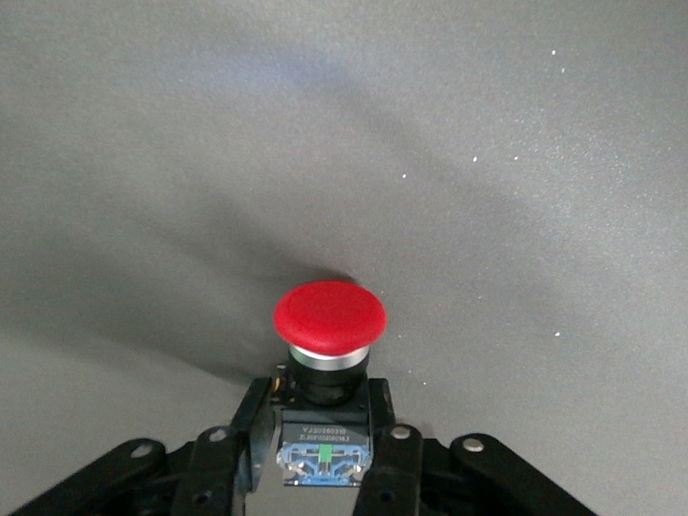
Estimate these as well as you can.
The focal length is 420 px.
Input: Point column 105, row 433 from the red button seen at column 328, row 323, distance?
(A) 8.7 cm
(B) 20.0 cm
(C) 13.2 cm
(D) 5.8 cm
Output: (C)
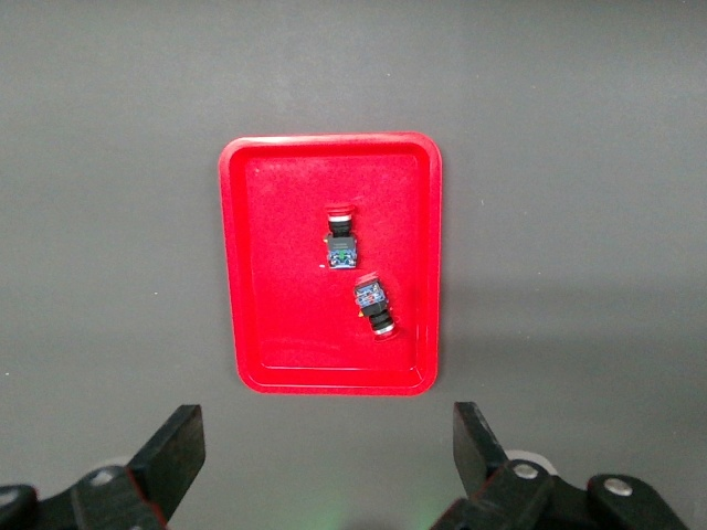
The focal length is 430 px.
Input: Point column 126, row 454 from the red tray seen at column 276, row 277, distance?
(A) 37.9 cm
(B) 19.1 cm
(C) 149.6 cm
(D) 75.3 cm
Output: (A)
